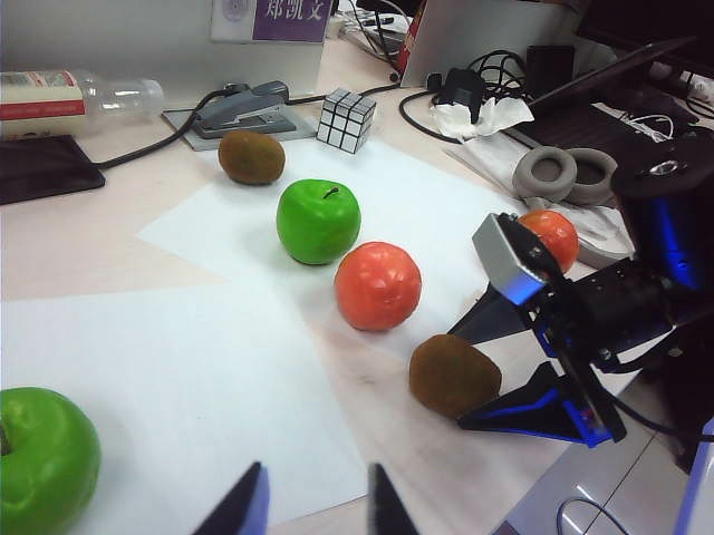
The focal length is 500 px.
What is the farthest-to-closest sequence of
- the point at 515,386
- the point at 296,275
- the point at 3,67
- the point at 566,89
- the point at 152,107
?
the point at 566,89
the point at 152,107
the point at 3,67
the point at 296,275
the point at 515,386

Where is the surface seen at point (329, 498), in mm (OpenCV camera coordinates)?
(-24, 148, 326)

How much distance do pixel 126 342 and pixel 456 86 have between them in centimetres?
76.5

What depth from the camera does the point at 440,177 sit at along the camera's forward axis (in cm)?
70.4

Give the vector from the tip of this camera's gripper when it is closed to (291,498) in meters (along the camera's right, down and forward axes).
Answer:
(-0.038, 0.107, 0.225)

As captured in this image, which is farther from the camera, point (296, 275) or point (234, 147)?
point (234, 147)

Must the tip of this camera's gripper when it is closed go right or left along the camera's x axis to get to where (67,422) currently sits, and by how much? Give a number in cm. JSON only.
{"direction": "left", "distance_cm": 13.9}

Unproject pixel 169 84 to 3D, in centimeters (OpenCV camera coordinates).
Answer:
(-24.7, -23.1, 63.5)

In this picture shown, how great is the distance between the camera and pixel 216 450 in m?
0.331

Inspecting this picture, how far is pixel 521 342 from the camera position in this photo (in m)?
0.491

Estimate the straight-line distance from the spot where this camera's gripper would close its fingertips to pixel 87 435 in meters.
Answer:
0.218

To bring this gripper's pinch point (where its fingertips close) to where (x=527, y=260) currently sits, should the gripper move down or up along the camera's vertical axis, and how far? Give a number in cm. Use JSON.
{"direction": "up", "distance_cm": 4.3}

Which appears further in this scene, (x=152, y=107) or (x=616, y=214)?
(x=616, y=214)

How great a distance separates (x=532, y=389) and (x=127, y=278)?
0.325m

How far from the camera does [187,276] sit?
0.439 meters

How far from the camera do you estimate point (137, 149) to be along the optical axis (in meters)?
0.556

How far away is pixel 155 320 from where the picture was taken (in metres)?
0.395

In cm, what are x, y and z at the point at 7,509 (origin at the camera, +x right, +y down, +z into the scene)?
(-15.7, 10.6, 22.0)

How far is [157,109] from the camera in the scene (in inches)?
23.60

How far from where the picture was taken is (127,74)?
59.6 centimetres

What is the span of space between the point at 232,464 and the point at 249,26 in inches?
21.47

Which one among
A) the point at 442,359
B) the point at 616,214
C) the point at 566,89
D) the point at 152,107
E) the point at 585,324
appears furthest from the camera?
the point at 566,89

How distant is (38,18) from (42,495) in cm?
48.1

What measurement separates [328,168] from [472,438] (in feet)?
1.254

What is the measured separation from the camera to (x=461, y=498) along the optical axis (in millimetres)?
351

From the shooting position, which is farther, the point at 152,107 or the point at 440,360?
the point at 152,107

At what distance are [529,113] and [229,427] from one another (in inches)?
26.50
